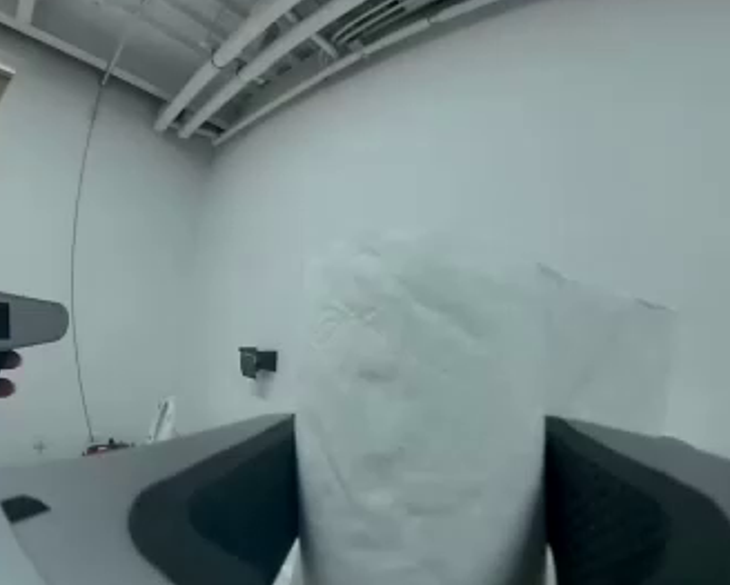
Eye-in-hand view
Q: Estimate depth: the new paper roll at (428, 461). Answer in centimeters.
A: roughly 7.1 cm
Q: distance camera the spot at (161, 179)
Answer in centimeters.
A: roughly 219.9 cm
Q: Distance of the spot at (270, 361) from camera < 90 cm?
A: no
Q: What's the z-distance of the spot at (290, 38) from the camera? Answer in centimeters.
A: roughly 135.3 cm
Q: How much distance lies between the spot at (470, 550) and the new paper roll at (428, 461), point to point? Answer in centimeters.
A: roughly 2.4 cm
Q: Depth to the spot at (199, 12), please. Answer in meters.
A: roughly 1.506 m
